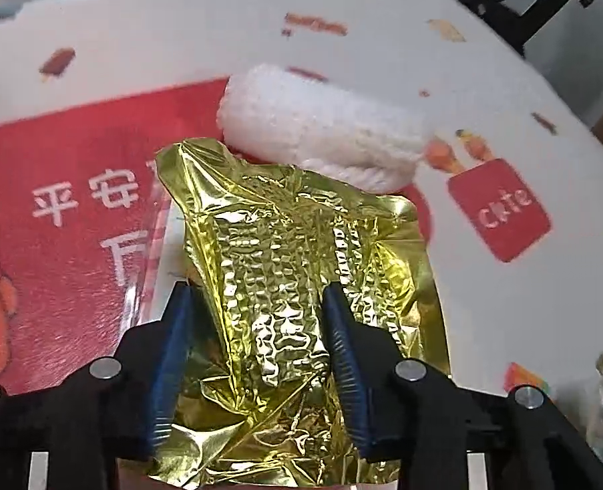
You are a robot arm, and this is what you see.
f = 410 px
What's the depth of the spot at pixel column 366, row 51 in this frame?
A) 1158 millimeters
B) 351 millimeters
C) 193 millimeters
D) 637 millimeters
B

Can you measure the spot at pixel column 146, row 406 to the spot at pixel column 366, row 51?
A) 863 millimeters
B) 560 millimeters
C) 363 millimeters
D) 235 millimeters
C

Depth difference? the spot at pixel column 101, row 220 vs. the spot at pixel column 155, row 418.
A) 234 millimeters
B) 134 millimeters
B

What's the range from the camera to the spot at pixel column 146, row 406?
A) 68 millimeters
B) 40 millimeters
A

When you look at this picture and think about how far things are from the camera, which would you say is nearer, the spot at pixel column 289, row 462 or the spot at pixel column 156, row 311?
A) the spot at pixel column 289, row 462
B) the spot at pixel column 156, row 311
A

Let me know whether the spot at pixel column 285, row 409 is farther from the camera than 220 millimeters.
A) Yes
B) No
B

I'd like to know the distance between the spot at pixel column 155, row 418 and the spot at pixel column 285, row 409.
A) 14 millimeters
B) 25 millimeters
C) 45 millimeters
C

What is the Euclidean distance between the spot at pixel column 156, row 311 and the spot at pixel column 289, row 462?
A) 166 millimeters
B) 100 millimeters
C) 273 millimeters
D) 61 millimeters
B

